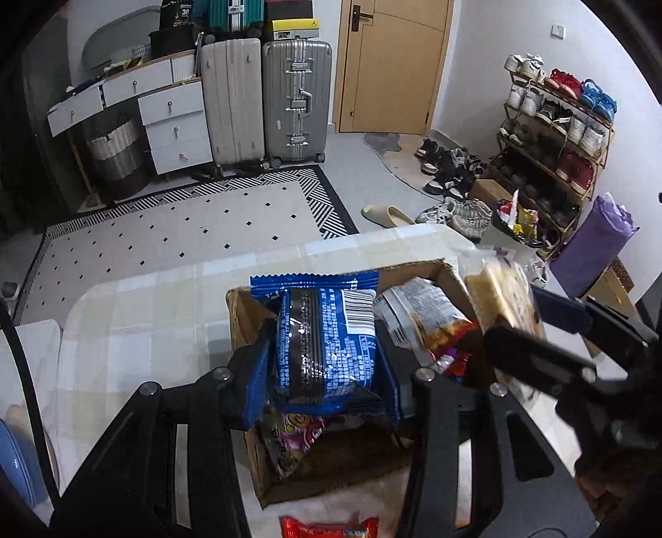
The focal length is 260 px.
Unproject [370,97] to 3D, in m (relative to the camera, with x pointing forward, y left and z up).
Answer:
(1.980, -0.407, 1.552)

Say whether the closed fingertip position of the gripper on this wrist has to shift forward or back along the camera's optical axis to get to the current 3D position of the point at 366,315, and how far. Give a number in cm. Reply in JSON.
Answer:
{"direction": "back", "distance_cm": 3.0}

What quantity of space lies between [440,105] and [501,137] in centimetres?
117.0

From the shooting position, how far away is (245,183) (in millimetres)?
1563

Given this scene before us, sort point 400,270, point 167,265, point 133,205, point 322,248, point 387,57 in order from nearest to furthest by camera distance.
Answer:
point 400,270, point 322,248, point 167,265, point 133,205, point 387,57

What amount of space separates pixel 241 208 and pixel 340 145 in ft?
3.70

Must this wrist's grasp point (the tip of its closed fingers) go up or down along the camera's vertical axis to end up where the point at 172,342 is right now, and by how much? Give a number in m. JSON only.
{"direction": "down", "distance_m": 0.076}

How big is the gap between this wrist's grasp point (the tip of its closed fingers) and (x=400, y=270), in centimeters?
15.0

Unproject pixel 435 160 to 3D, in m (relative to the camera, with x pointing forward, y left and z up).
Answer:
(1.892, -0.915, 0.883)

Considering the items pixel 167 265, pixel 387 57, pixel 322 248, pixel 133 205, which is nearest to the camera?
pixel 322 248

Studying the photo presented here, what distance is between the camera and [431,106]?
2.20m

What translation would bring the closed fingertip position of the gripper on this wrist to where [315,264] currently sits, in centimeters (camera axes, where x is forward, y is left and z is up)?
(27.9, 1.9, 3.5)

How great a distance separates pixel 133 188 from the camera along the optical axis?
1376 mm

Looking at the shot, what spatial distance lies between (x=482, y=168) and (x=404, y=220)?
1.11 metres

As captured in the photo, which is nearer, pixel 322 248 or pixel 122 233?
pixel 322 248

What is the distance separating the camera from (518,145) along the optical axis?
1.26 metres

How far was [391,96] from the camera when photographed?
201.2 cm

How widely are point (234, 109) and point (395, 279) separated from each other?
1497 millimetres

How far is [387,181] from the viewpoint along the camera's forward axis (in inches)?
66.02

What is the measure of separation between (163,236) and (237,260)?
1.13 meters

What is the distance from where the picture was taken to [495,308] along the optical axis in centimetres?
8.3

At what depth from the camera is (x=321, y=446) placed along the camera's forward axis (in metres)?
0.23

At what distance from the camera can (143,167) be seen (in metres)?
1.40

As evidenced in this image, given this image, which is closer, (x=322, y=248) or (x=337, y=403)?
(x=337, y=403)

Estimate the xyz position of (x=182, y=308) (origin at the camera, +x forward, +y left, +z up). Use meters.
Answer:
(0.338, 0.220, -0.067)

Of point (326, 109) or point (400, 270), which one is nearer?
point (400, 270)

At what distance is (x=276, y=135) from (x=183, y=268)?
136.1 cm
